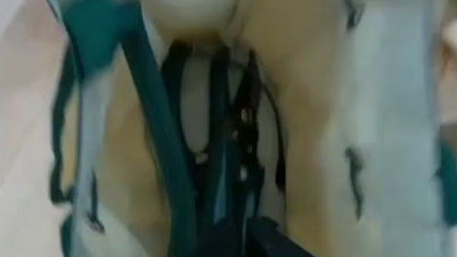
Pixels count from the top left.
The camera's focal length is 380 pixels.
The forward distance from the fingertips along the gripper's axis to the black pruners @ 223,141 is 0.149 m.
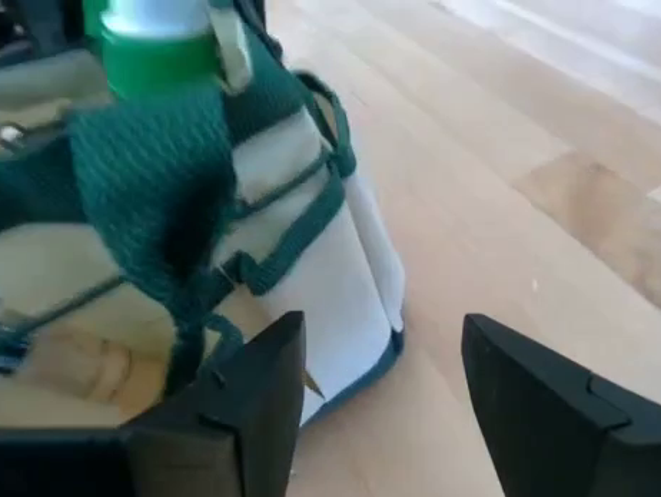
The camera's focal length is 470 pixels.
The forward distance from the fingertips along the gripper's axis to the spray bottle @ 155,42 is 0.033 m.
